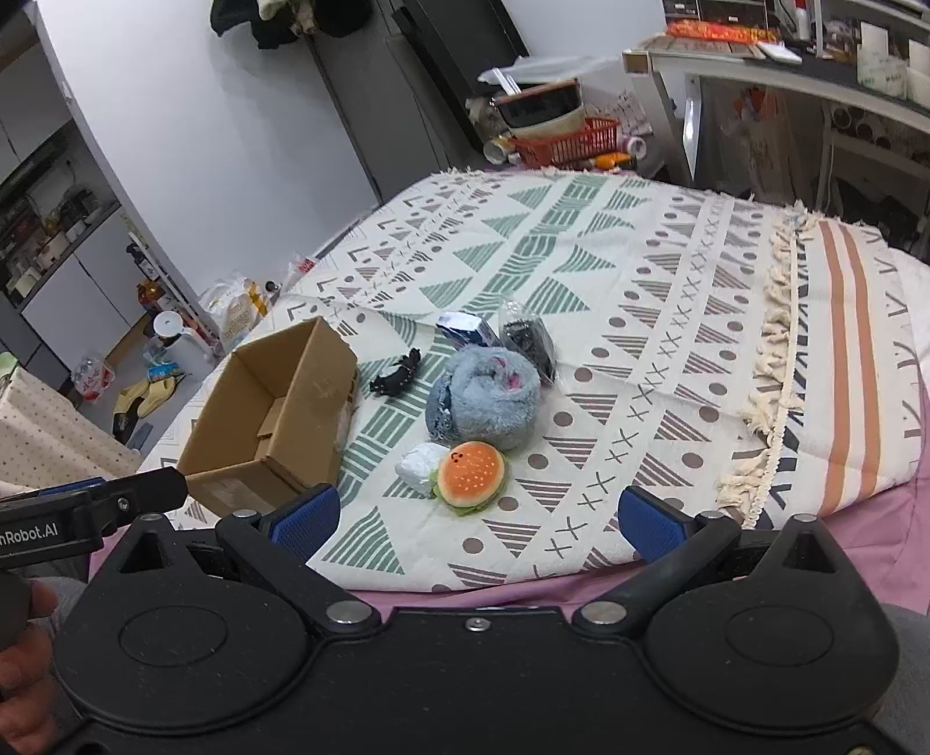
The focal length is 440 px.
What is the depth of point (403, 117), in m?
1.385
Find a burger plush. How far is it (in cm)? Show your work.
Position in the image: (472, 473)
Opposite edges: (446, 504), (495, 448)
Size in pixels = √((495 - 446)² + (504 - 448)²) = 74 px
Actual size ≈ 5.9 cm
Distance = focal length · actual size / size in pixels = 440 · 5.9 / 74 = 35.1 cm
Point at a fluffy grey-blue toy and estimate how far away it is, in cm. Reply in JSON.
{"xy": [486, 394], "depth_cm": 34.8}
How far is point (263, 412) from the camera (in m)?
0.520
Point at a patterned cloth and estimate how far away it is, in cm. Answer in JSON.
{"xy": [647, 279], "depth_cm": 46.2}
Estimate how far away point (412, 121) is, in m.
1.377
